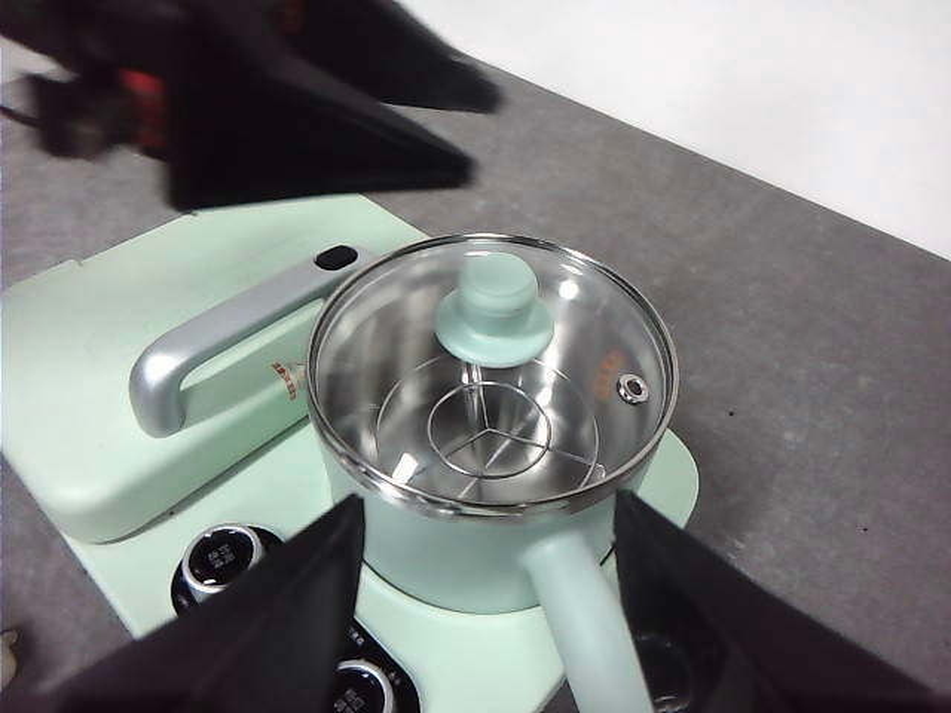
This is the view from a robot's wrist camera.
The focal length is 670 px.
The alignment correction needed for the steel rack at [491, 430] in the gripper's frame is 0.1 cm to the right and 7.9 cm down.
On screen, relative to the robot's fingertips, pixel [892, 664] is lower.
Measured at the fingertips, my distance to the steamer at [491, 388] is 20.6 cm.
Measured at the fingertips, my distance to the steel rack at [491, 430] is 20.1 cm.
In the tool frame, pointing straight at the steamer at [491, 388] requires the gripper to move down.
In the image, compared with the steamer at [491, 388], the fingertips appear lower.
